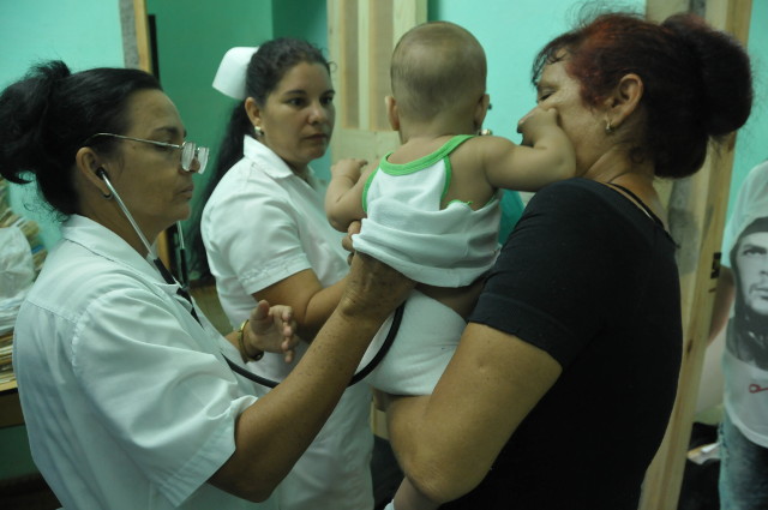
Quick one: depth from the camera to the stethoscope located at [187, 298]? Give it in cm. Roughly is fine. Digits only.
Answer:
101
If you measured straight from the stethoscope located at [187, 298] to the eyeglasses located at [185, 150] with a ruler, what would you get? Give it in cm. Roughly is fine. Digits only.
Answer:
19
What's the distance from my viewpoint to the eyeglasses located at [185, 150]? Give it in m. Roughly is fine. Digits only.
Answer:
0.99
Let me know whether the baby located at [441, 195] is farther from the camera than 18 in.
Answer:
yes
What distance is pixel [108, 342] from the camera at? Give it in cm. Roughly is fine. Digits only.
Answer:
79
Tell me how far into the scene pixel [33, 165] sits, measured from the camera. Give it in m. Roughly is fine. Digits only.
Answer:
0.94
